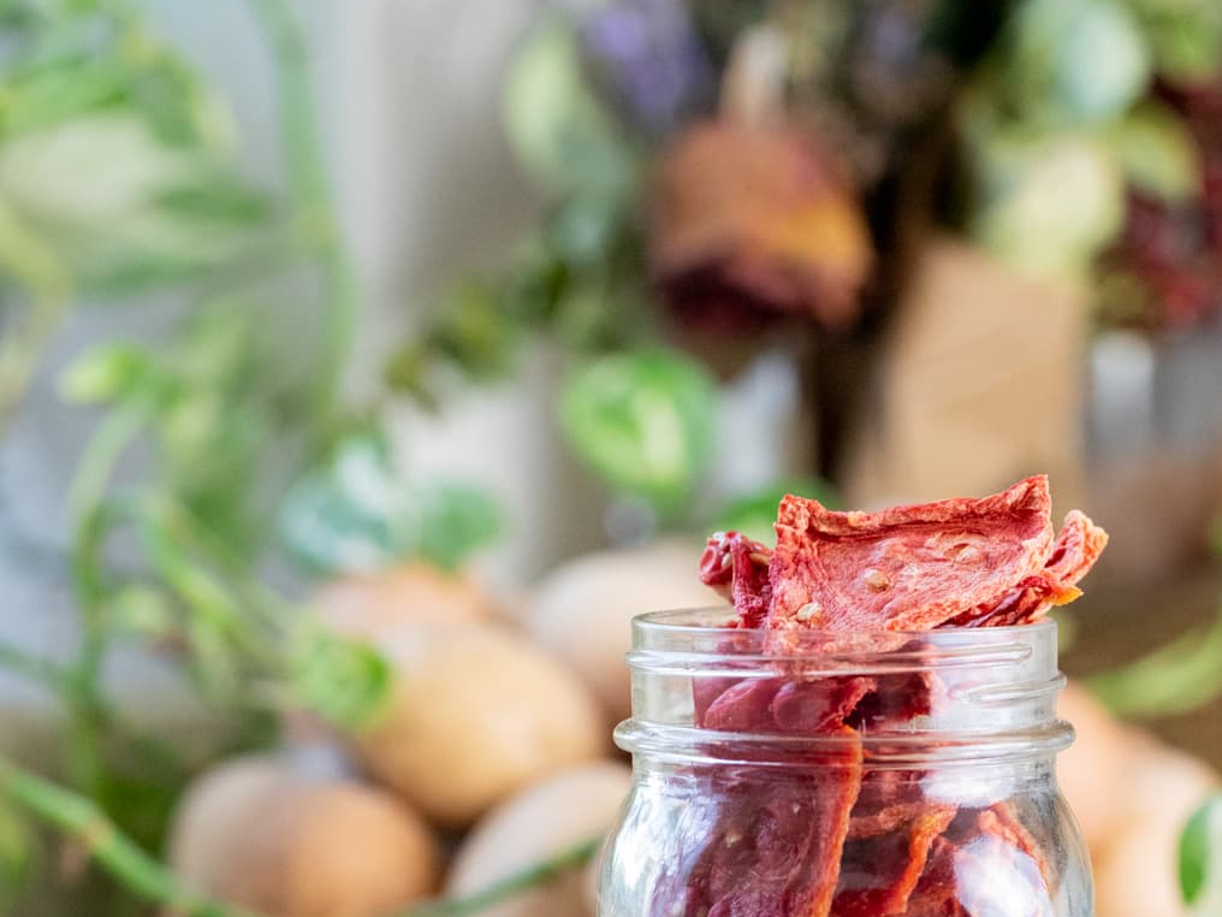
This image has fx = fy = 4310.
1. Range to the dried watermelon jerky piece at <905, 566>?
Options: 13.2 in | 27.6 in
27.6 in
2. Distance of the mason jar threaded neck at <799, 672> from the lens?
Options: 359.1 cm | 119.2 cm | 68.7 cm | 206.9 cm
68.7 cm
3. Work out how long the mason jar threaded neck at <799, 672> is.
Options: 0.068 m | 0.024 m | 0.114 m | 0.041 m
0.068 m
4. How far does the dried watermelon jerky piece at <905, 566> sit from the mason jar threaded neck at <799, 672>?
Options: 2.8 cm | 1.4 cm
2.8 cm
